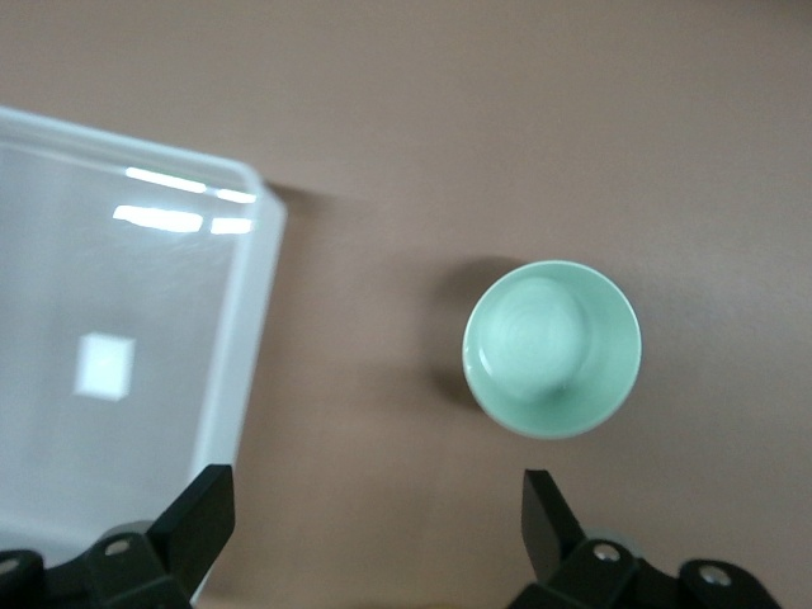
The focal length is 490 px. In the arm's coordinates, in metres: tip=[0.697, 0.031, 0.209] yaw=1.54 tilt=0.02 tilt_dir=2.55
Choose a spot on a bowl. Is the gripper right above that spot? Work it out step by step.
Bowl: pixel (551, 341)
Where the gripper would land: (393, 373)
Error right in the picture ~ 0.119 m
Error up in the picture ~ 0.022 m
Picture right, in the arm's axes = (cos(yaw), sin(yaw)) = (cos(1.54), sin(1.54)) = (0.031, 1.000)
Picture up, in the arm's axes = (-sin(yaw), cos(yaw)) = (-1.000, 0.031)
Move = error right * picture right + error up * picture up = 0.119 * (0.031, 1.000) + 0.022 * (-1.000, 0.031) = (-0.018, 0.120) m
New position = tip + move = (0.697, 0.031) + (-0.018, 0.120) = (0.679, 0.151) m
Length of the move = sqrt((-0.018)**2 + 0.120**2) = 0.121 m
Lined up (within 0.02 m)? 0.121 >= 0.02, so no
